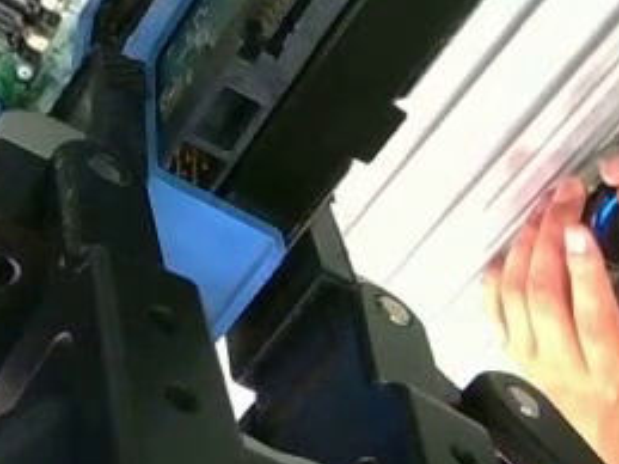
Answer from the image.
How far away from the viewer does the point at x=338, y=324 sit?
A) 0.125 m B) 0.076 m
A) 0.125 m
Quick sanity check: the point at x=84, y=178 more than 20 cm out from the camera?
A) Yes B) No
B) No
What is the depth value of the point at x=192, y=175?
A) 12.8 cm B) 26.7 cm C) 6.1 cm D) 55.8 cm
A) 12.8 cm
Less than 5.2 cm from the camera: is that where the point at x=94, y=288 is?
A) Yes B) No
B) No
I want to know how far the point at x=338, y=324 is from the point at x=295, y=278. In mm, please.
11 mm.
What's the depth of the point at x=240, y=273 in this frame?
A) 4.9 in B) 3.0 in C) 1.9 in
A) 4.9 in
